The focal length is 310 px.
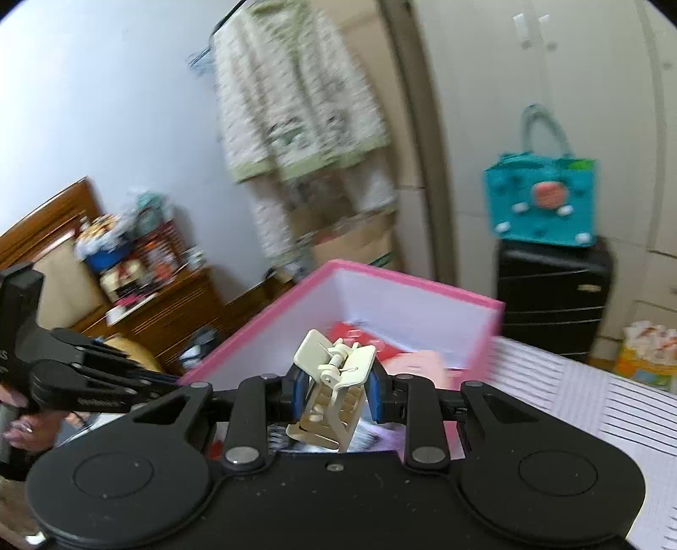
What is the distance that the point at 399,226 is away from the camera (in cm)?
136.6

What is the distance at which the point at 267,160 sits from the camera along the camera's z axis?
0.886 meters

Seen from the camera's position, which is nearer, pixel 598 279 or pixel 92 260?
pixel 598 279

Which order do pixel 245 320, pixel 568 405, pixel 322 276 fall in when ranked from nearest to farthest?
1. pixel 568 405
2. pixel 322 276
3. pixel 245 320

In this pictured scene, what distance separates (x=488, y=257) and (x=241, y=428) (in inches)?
44.20

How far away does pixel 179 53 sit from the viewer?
40.67 inches

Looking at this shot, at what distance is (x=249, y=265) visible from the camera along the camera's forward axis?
170.0 centimetres

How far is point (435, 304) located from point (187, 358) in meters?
1.029

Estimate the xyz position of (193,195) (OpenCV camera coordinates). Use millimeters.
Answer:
(-684, -479, 1369)

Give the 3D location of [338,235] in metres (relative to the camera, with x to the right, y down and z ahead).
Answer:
(0.019, -0.240, 1.270)

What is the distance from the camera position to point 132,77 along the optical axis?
0.950 m

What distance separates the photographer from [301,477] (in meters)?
0.052

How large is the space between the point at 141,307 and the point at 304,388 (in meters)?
1.144

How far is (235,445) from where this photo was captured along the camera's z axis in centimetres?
6.0

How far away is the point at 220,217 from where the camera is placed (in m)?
1.501

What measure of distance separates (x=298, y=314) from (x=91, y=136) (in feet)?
4.551

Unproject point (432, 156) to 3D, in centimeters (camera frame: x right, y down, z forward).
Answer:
(37.4, -52.4, 108.2)

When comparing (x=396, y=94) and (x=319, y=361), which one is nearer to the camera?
(x=319, y=361)

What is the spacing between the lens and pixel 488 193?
2.344 feet

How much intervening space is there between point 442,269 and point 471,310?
1.173 m

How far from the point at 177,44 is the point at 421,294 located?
160.9cm

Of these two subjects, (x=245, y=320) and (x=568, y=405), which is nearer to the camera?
(x=568, y=405)

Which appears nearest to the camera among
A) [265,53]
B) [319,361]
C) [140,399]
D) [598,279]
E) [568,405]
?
[319,361]
